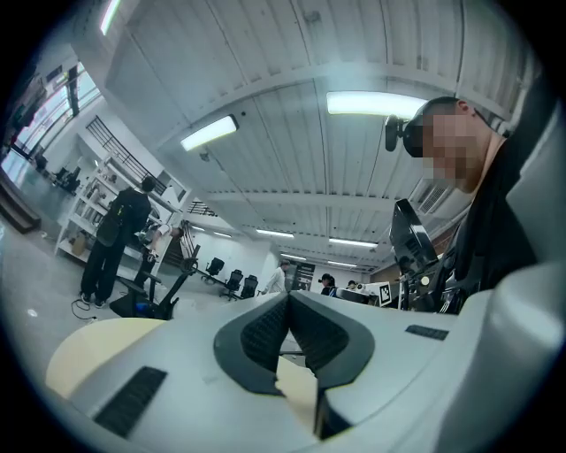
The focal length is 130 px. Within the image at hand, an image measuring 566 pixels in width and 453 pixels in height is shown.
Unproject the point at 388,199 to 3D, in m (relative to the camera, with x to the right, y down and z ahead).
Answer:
(1.821, -0.444, 1.989)

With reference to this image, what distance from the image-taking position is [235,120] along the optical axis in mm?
1199

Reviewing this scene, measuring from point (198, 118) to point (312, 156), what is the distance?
5.494 feet

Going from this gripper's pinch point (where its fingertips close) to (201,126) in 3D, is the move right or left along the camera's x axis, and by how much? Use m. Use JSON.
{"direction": "left", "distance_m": 1.333}

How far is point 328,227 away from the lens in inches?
140.66

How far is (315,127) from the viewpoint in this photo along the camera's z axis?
138.8 cm

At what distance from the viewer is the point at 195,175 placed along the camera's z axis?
2.94 meters

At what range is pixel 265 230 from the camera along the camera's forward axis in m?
3.89

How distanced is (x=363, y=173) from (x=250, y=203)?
2659 millimetres

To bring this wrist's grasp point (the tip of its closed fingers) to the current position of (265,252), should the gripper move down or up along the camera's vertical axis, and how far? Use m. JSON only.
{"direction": "down", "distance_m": 0.963}

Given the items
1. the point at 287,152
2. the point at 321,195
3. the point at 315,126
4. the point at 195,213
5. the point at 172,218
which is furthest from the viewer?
the point at 195,213

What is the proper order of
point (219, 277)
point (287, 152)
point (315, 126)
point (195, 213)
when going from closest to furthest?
point (315, 126) → point (287, 152) → point (219, 277) → point (195, 213)

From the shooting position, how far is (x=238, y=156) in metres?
2.10

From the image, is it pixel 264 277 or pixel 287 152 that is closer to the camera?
pixel 287 152

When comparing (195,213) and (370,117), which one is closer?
(370,117)

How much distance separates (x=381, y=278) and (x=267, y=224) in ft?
15.23

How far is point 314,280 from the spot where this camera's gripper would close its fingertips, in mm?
5198

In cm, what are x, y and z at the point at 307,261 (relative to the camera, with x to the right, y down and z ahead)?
(85.1, 141.1, 498.1)

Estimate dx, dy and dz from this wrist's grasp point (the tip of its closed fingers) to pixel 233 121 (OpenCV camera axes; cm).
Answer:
(-57.1, -117.0, 107.0)

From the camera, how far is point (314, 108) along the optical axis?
1.18m

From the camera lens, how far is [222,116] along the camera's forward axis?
144.7 centimetres

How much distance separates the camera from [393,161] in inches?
54.98

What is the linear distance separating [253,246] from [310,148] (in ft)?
13.44

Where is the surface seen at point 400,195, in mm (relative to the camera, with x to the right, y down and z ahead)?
(1962, -491, 1840)

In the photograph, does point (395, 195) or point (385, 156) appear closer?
point (385, 156)

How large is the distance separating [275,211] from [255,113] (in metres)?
2.39

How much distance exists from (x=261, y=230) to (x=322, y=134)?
121.59 inches
